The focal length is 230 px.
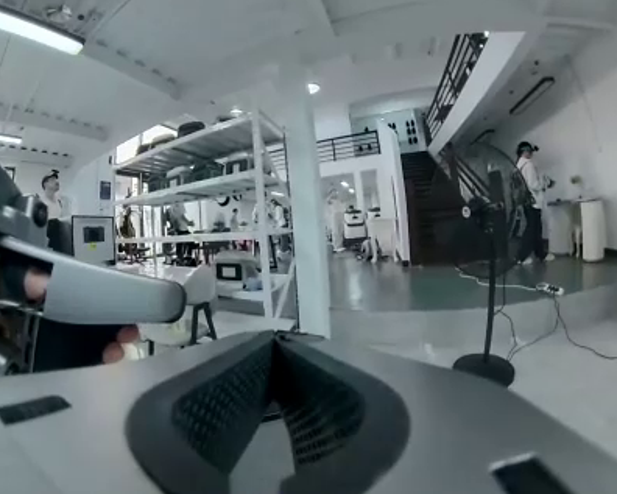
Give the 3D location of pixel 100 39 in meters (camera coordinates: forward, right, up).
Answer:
(1.105, -1.831, 1.828)

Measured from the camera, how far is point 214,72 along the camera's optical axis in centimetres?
200.7

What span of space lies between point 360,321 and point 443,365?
72.8cm

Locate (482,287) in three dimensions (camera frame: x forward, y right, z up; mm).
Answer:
(2166, 1738, -444)

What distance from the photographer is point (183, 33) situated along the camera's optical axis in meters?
1.40

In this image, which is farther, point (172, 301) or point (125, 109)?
point (125, 109)

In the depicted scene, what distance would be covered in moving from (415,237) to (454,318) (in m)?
1.88

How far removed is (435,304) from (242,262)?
165.2 centimetres

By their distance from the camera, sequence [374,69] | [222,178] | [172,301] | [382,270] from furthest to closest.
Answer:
[374,69]
[382,270]
[222,178]
[172,301]

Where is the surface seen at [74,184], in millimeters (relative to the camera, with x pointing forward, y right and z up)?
(3623, -5236, 1233)

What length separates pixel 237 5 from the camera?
49.13 inches

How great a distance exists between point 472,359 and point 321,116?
25.652 ft

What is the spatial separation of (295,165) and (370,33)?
137.7 cm

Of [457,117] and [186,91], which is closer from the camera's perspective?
[186,91]

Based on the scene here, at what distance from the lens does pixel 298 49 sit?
1.73 m

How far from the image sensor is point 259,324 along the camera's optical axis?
203.7 centimetres

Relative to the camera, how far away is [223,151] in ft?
6.83

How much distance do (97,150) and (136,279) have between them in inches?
200.99

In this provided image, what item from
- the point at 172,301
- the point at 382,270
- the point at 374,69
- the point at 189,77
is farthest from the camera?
the point at 374,69

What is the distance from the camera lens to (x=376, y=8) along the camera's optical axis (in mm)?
1434

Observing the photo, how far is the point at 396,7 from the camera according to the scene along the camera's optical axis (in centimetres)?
141.5

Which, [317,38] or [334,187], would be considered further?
[334,187]

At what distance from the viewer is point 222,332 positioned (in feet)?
6.17
